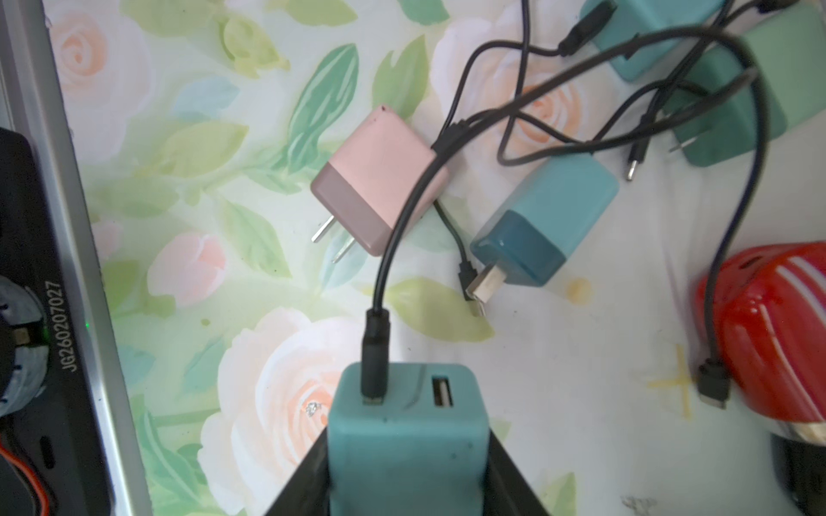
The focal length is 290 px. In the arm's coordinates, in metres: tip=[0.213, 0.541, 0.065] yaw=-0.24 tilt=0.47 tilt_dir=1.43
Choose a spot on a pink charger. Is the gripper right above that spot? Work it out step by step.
Pink charger: pixel (380, 183)
Spot straight below the gripper: (412, 381)
Error right in the image ≈ -0.011 m
Error up in the image ≈ 0.081 m
Image right, in the arm's axes = (cos(yaw), sin(yaw)) = (cos(-0.24), sin(-0.24)) = (0.971, -0.238)
Image up, in the arm's axes = (-sin(yaw), cos(yaw)) = (0.238, 0.971)
Move = error right · image right + error up · image up = -0.011 · (0.971, -0.238) + 0.081 · (0.238, 0.971) = (0.009, 0.081) m
New position = tip + move = (0.213, 0.541) + (0.009, 0.081) = (0.222, 0.622) m
Distance to move = √(0.009² + 0.081²) = 0.081 m
Lined up (within 0.02 m)? 0.081 ≥ 0.02, so no
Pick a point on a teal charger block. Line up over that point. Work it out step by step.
Teal charger block: pixel (404, 446)
Spot straight below the gripper: (412, 381)
Error right in the image ≈ 0.001 m
Error up in the image ≈ 0.010 m (as if seen from straight overhead; perspective puts the point's pixel below the landing spot)
Image right, in the arm's axes = (cos(yaw), sin(yaw)) = (cos(-0.24), sin(-0.24)) = (0.971, -0.238)
Image up, in the arm's axes = (-sin(yaw), cos(yaw)) = (0.238, 0.971)
Move = error right · image right + error up · image up = 0.001 · (0.971, -0.238) + 0.010 · (0.238, 0.971) = (0.003, 0.009) m
New position = tip + move = (0.213, 0.541) + (0.003, 0.009) = (0.216, 0.550) m
Distance to move = √(0.003² + 0.009²) = 0.009 m
Lined up to begin with (within 0.02 m)? 0.009 < 0.02, so yes
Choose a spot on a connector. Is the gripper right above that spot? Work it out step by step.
Connector: pixel (714, 388)
Spot straight below the gripper: (412, 381)
Error right in the image ≈ 0.133 m
Error up in the image ≈ 0.004 m
Image right, in the arm's axes = (cos(yaw), sin(yaw)) = (cos(-0.24), sin(-0.24)) = (0.971, -0.238)
Image up, in the arm's axes = (-sin(yaw), cos(yaw)) = (0.238, 0.971)
Move = error right · image right + error up · image up = 0.133 · (0.971, -0.238) + 0.004 · (0.238, 0.971) = (0.130, -0.028) m
New position = tip + move = (0.213, 0.541) + (0.130, -0.028) = (0.343, 0.513) m
Distance to move = √(0.130² + (-0.028)²) = 0.133 m
Lined up (within 0.02 m)? 0.133 ≥ 0.02, so no
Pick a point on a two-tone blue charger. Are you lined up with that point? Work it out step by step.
Two-tone blue charger: pixel (542, 221)
Spot straight below the gripper: (412, 381)
Error right in the image ≈ 0.044 m
Error up in the image ≈ 0.066 m
Image right, in the arm's axes = (cos(yaw), sin(yaw)) = (cos(-0.24), sin(-0.24)) = (0.971, -0.238)
Image up, in the arm's axes = (-sin(yaw), cos(yaw)) = (0.238, 0.971)
Move = error right · image right + error up · image up = 0.044 · (0.971, -0.238) + 0.066 · (0.238, 0.971) = (0.058, 0.054) m
New position = tip + move = (0.213, 0.541) + (0.058, 0.054) = (0.271, 0.595) m
Distance to move = √(0.058² + 0.054²) = 0.079 m
Lined up (within 0.02 m)? 0.079 ≥ 0.02, so no
